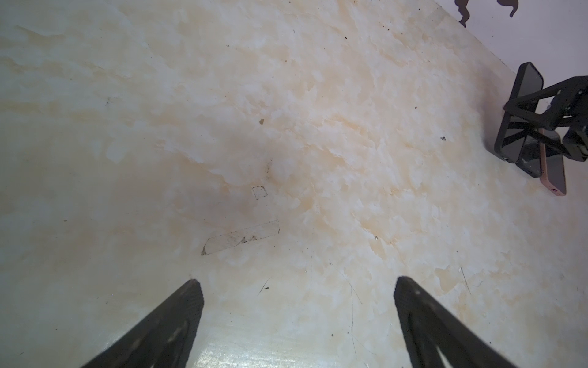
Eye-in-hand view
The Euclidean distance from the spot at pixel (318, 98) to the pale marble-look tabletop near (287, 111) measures 4.6 centimeters.
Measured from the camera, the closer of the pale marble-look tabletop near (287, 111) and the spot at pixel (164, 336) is the spot at pixel (164, 336).
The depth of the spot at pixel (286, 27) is 25.3 centimeters.
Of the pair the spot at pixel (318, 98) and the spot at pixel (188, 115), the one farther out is the spot at pixel (318, 98).
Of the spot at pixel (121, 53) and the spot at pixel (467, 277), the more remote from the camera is the spot at pixel (467, 277).
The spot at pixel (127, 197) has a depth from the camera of 15.9 centimeters.
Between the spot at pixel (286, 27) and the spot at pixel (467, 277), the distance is 38.5 centimeters.
